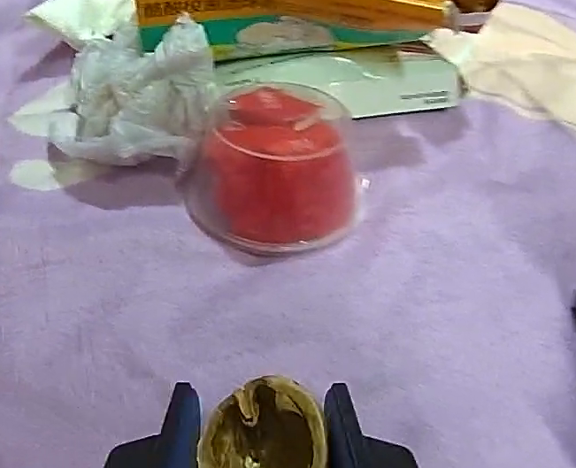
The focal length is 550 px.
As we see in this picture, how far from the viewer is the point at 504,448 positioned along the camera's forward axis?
0.12 metres

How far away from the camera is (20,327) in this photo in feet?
0.43

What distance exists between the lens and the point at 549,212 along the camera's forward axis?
18.4 cm

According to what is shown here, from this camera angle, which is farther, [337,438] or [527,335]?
[527,335]

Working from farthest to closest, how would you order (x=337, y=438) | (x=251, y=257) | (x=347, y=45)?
(x=347, y=45)
(x=251, y=257)
(x=337, y=438)

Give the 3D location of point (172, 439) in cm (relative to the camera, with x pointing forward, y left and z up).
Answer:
(9.3, 2.1, -3.8)

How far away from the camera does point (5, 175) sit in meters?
0.17

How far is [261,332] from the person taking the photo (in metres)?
0.14

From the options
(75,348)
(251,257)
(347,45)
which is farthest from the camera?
(347,45)

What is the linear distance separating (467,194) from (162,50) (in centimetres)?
11.3

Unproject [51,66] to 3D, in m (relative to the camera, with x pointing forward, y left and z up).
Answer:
(0.223, 0.106, 0.077)

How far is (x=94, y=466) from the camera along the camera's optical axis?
4.30 inches

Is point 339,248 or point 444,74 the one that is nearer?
point 339,248

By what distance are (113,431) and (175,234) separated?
2.52 inches

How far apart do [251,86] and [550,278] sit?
11.8 centimetres

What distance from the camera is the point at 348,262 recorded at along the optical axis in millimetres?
159

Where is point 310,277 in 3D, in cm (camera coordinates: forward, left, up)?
(15.4, -0.6, -1.2)

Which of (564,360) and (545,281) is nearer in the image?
(564,360)

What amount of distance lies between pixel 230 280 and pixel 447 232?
7.2 cm

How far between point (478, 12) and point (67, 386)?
0.19m

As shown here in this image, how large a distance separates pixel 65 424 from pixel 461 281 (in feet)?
0.38

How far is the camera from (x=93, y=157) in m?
0.17

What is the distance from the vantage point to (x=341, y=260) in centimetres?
15.9
